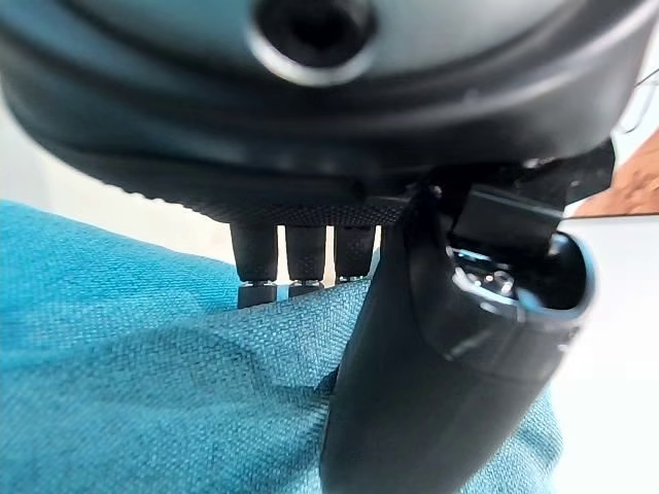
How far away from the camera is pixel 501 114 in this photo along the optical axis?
5.2 centimetres

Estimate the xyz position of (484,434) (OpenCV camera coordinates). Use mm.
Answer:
(34, 42, 76)

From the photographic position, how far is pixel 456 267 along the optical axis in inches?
2.45

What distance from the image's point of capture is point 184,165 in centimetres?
6.2

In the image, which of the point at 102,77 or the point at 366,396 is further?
the point at 366,396

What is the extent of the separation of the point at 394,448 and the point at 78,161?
100 mm

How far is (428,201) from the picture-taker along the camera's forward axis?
0.07m

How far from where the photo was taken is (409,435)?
3.21 inches

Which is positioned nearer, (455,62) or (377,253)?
(455,62)

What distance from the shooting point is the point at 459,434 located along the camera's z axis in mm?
76

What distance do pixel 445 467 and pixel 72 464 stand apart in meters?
0.10

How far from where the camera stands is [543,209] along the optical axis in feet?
0.20

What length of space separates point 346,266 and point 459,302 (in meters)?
0.06

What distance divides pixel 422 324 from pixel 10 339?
12.6 centimetres

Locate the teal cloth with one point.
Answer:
[153, 381]

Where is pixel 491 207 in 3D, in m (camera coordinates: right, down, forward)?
(0.029, -0.010, 0.062)

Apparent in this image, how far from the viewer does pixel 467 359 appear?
65 millimetres
